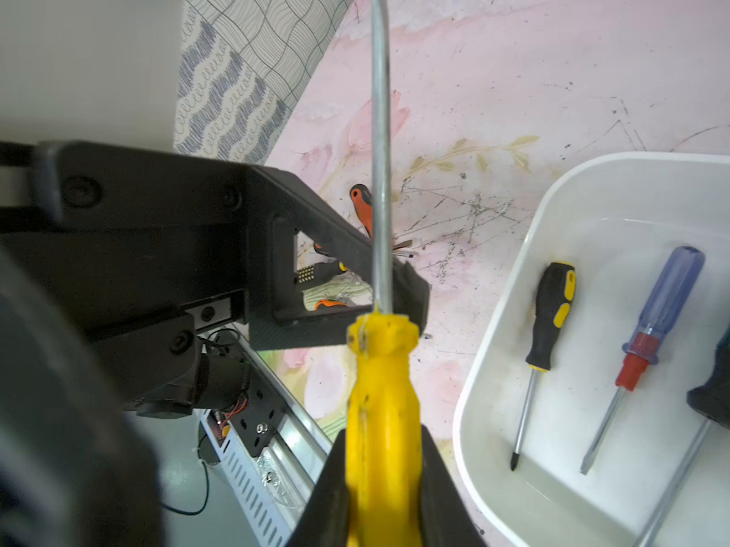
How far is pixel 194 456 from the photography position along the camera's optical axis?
45.5 cm

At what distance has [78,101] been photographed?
0.086m

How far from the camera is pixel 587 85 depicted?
302 millimetres

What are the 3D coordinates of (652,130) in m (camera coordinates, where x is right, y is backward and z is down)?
(0.254, -0.257, -0.118)

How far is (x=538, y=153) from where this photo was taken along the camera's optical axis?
31.0 cm

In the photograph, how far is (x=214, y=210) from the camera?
0.108m

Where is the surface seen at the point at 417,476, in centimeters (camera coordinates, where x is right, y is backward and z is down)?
(1.1, -6.7, 4.1)

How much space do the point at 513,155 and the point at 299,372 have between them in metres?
0.351

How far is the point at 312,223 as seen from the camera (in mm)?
102

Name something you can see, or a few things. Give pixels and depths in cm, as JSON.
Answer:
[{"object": "long yellow-handled screwdriver", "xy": [384, 403], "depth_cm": 6.8}, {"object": "black-yellow screwdriver", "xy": [551, 317], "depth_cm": 23.7}]

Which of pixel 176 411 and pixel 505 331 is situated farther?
pixel 176 411

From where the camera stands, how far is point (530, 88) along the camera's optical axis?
0.338 m

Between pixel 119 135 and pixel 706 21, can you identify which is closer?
pixel 119 135

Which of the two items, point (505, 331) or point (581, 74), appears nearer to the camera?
point (505, 331)

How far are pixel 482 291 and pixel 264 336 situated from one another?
9.19 inches

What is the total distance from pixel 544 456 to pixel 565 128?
0.937 feet

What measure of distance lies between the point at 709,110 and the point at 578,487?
0.300m

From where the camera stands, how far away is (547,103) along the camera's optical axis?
0.321m
